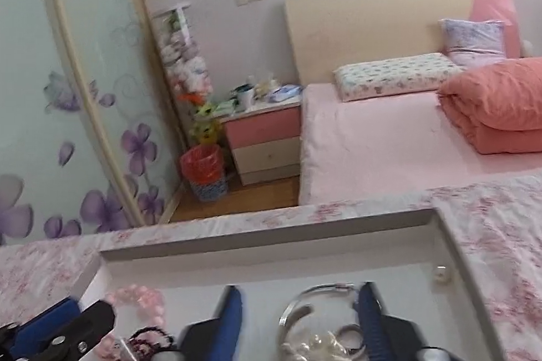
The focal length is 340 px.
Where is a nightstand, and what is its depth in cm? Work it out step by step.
Pixel: (266, 133)
Endpoints: (259, 102), (274, 179)
Apparent size = √((274 − 259)² + (179 − 102)²) = 78 px
Physical size ≈ 46.9 cm
Distance from the camera = focal length × physical size ÷ apparent size = 340 × 46.9 ÷ 78 = 204.4 cm
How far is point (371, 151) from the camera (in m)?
1.142
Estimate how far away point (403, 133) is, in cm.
121.7
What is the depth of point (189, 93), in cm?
194.0
